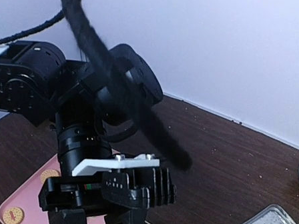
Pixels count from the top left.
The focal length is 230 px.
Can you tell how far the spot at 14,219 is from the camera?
The spot at 14,219 sits about 37.3 centimeters away.
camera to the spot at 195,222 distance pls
Its depth is about 39.9 centimeters.
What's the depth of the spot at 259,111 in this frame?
60.7 centimeters or so.
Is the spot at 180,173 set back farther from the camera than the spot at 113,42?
nope
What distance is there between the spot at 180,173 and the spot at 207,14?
Looks like 42.4 centimeters.
